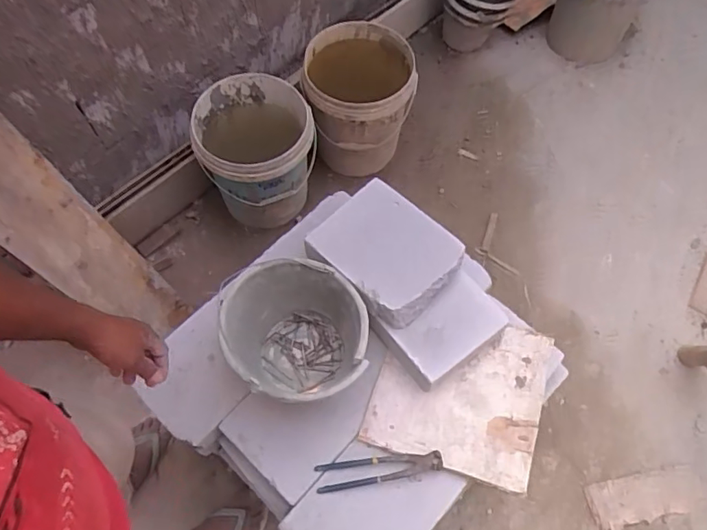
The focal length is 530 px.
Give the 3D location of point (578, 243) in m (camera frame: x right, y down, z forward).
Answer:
(0.689, -0.066, 1.619)

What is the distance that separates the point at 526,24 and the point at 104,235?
176.3cm

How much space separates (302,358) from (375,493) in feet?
0.905

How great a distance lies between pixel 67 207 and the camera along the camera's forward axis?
3.597 ft

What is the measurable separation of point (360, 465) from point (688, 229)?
4.571ft

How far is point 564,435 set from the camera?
4.611 feet

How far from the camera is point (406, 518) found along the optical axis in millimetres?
918

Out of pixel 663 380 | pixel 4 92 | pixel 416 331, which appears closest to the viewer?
pixel 416 331

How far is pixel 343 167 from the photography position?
1.668 m

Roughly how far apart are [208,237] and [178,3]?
64.0 cm

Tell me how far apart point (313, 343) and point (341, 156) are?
0.766 m

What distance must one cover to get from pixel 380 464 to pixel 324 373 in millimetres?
192

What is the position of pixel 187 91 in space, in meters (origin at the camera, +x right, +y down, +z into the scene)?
(-0.497, -0.518, 1.579)

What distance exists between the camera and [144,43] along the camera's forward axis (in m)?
1.353

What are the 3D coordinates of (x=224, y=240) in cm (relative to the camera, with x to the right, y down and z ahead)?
(-39.8, -7.5, 162.7)

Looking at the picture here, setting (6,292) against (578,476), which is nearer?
(6,292)

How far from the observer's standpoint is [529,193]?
1.674 m

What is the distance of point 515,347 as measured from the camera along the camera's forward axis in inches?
40.68

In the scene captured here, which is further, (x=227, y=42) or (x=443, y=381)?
(x=227, y=42)

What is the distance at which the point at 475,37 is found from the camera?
6.584ft

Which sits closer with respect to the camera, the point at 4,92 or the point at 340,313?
the point at 340,313

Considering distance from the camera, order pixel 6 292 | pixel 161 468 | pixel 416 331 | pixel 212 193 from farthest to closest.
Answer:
pixel 212 193 → pixel 161 468 → pixel 416 331 → pixel 6 292

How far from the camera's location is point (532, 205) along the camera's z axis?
64.87 inches
